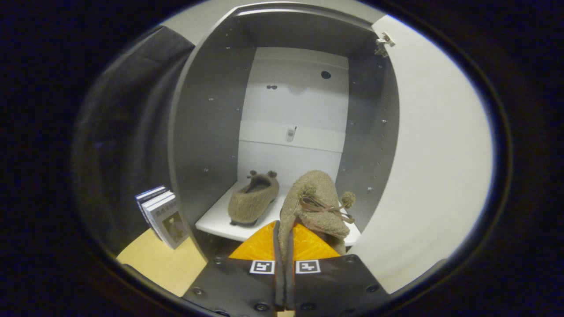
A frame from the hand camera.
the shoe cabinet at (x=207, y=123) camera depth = 0.250 m
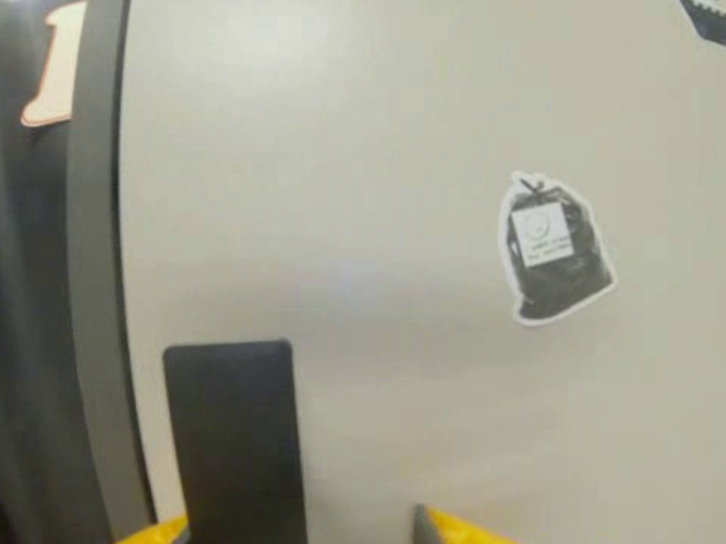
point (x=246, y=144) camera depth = 0.138 m
